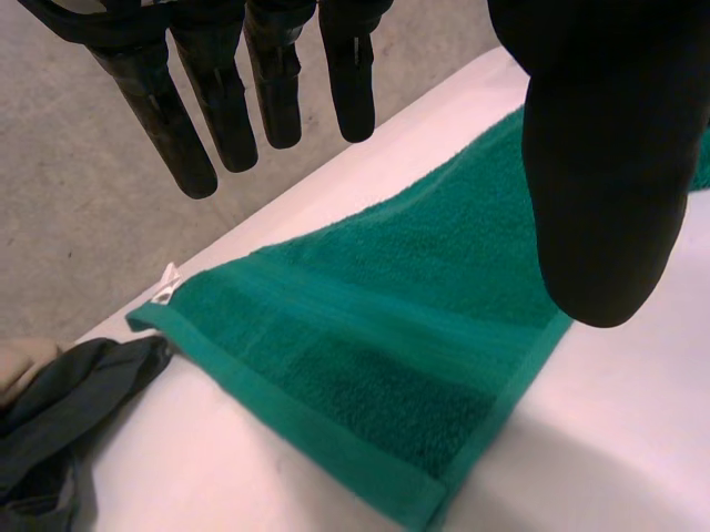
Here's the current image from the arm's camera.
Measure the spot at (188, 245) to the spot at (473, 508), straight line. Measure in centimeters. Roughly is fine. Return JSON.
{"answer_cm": 61}

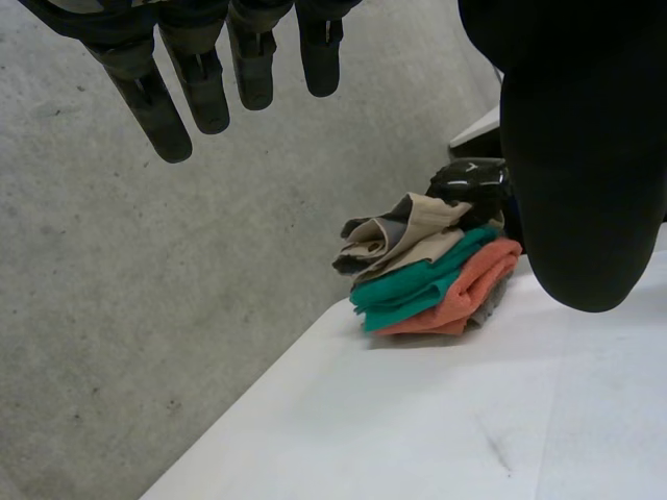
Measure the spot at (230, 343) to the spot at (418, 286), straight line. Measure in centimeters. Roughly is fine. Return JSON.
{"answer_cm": 39}

